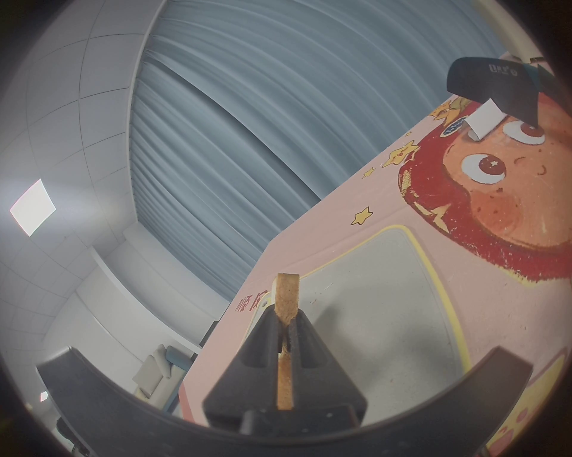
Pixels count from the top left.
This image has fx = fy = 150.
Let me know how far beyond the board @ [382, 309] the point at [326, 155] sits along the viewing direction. about 717 mm
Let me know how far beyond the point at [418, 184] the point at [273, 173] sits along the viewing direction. about 833 mm
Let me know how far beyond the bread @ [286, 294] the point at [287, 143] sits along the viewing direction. about 769 mm
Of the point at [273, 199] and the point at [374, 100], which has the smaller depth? the point at [374, 100]
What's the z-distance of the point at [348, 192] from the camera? about 325 mm
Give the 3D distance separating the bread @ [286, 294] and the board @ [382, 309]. about 73 mm
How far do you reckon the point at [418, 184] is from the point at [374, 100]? about 749 mm
